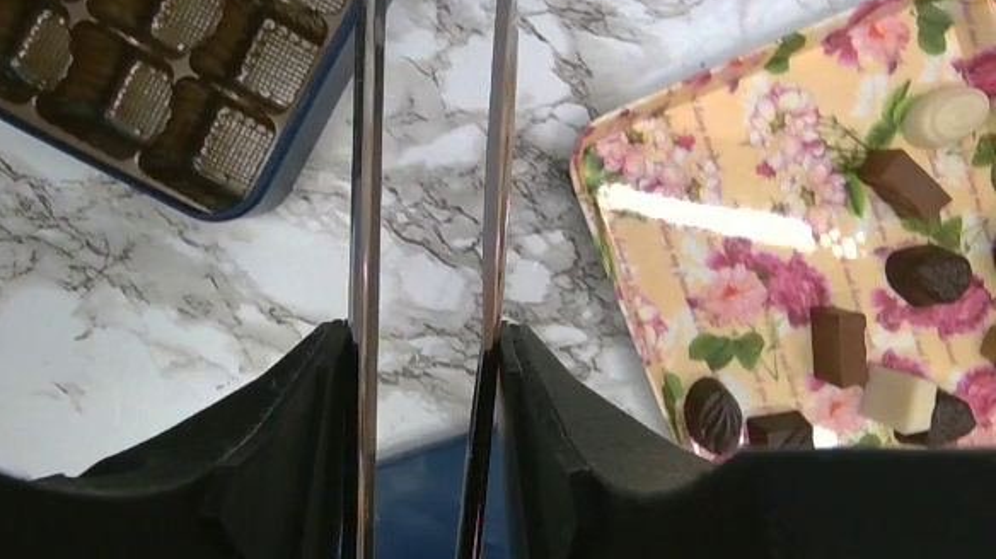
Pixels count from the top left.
Q1. To get to the gridded box seen at (161,24) in this view, which way must the floral tray seen at (723,229) slide, left or right?
A1. left

Q2. Which side should the gripper move toward to increase its distance from the blue lid seen at (411,553)?
A2. right

Q3. Image question: is the floral tray seen at (723,229) up or down from the blue lid seen at (411,553)?
A3. up

Q4. Vertical direction only, in the image: which way is the blue lid seen at (411,553) from the gridded box seen at (161,24), up or down?
A4. down

Q5. Does a forward translation of 20 centimetres leave the gripper's fingertips short of the point level with the floral tray seen at (723,229)? Answer yes or no.
A5. no

